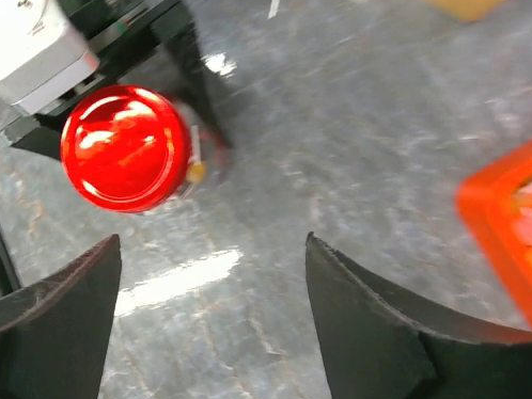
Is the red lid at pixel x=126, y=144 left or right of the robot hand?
left

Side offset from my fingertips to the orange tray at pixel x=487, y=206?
170 millimeters to the right

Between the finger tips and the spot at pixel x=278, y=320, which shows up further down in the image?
the spot at pixel x=278, y=320

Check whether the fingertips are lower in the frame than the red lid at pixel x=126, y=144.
yes

